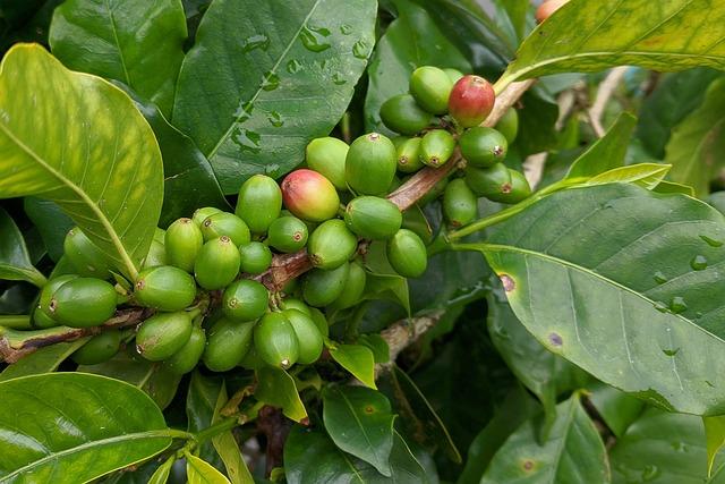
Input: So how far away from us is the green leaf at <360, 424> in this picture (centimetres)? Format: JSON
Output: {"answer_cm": 29.3}
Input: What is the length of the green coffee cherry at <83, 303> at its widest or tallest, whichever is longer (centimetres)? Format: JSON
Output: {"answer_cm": 1.5}
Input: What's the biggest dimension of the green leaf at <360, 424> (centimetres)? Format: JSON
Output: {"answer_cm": 2.7}
